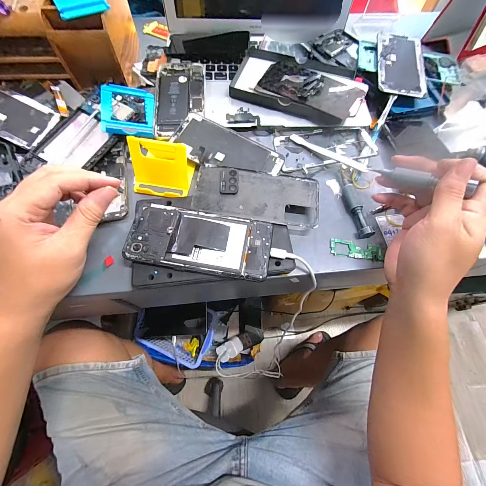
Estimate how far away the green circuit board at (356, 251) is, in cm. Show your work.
Opposite edges: (329, 246), (383, 255)
Actual size parallel to the image plane ≈ 6.7 cm
Size in the image = √((383 - 329)² + (255 - 246)²) = 55 px
Focal length ≈ 240 px
Distance = focal length · actual size / size in the image = 240 · 6.7 / 55 = 29.2 cm
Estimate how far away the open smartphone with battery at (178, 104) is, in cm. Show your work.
Opposite edges: (169, 62), (169, 137)
Actual size parallel to the image plane ≈ 11.3 cm
Size in the image = 137 - 62 = 75 px
Distance = focal length · actual size / size in the image = 240 · 11.3 / 75 = 36.2 cm
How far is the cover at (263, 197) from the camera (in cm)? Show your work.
Opposite edges: (193, 188), (319, 206)
Actual size parallel to the image plane ≈ 15.9 cm
Size in the image = √((319 - 193)² + (206 - 188)²) = 127 px
Distance = focal length · actual size / size in the image = 240 · 15.9 / 127 = 30.0 cm
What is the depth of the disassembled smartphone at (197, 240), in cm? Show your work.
Opposite edges: (130, 229), (269, 254)
Actual size parallel to the image plane ≈ 16.0 cm
Size in the image = √((269 - 130)² + (254 - 229)²) = 141 px
Distance = focal length · actual size / size in the image = 240 · 16.0 / 141 = 27.2 cm
